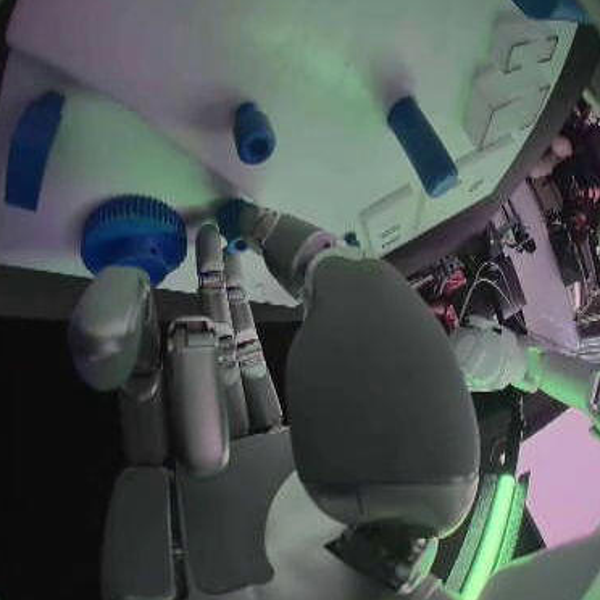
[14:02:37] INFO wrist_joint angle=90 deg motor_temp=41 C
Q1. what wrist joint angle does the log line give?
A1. 90 deg

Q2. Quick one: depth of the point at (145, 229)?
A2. ~3.5 in

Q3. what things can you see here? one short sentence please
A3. a grey robot hand, several blue parts on a pale surface, and some cluttered gear off to the right.

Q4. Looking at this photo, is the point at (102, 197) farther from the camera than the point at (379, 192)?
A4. nope

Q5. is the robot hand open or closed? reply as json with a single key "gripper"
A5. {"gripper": "partly closed"}

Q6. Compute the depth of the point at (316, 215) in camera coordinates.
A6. ~6.1 in

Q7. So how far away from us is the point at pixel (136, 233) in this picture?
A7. ~3.4 in

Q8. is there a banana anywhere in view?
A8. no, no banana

